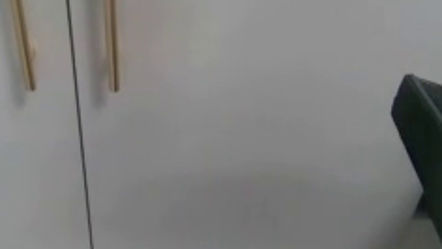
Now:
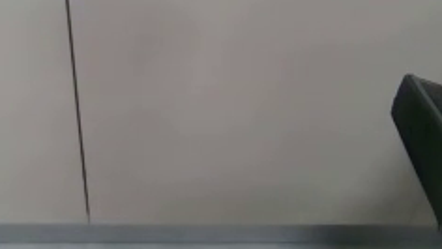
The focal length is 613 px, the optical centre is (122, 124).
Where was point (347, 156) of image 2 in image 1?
out of view
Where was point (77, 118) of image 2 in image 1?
[89, 234]
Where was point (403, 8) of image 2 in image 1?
[355, 163]
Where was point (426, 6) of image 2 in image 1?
[373, 162]
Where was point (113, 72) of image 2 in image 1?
[119, 204]
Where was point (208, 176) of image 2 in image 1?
out of view
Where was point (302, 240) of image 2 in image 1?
out of view
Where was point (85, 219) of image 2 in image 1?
out of view
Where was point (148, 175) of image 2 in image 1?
out of view
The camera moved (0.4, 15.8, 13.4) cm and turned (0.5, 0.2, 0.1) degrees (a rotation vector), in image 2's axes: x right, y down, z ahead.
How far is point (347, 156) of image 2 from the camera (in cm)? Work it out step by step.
Same point in image 1: out of view, so can't triangulate
Depth by eye ≈ 69.5 cm
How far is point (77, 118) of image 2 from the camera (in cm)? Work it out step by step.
Same point in image 1: (89, 234)
Lens distortion: small
Corrected for the turn = (89, 234) rotated by (-0.5, -0.2, -0.1) degrees = (87, 240)
Parallax in y = 240 - 118 = 122 px
Pixels from centre = 240 - 124 = 116 px
Depth = (focal length * move down - pixels from centre * move ahead) / parallax = (613 * 15.8 - 116 * 13.4) / 122 = (9685.4 - 1554.4) / 122 = 8131 / 122 = 66.6 cm
